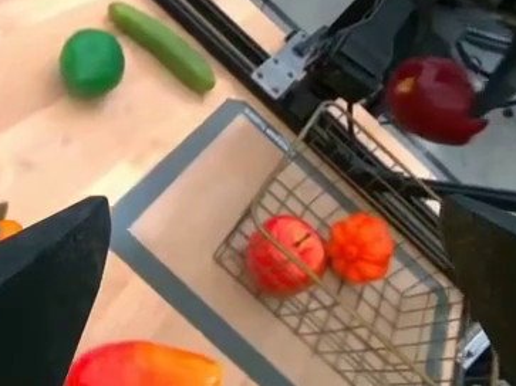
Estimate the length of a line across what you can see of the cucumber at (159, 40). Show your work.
True span ≈ 16.1 cm
Edges: (115, 3), (212, 85)
Apparent span = sqrt((212 - 115)^2 + (85 - 3)^2) = 127 px
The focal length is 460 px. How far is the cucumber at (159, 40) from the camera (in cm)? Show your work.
Depth = focal length * true span / apparent span = 460 * 16.1 / 127 = 58.3 cm
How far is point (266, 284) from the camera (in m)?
0.458
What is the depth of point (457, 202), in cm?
9.9
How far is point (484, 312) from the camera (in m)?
0.090
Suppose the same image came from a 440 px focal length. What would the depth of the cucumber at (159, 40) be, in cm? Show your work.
Depth = focal length * true span / apparent span = 440 * 16.1 / 127 = 55.8 cm
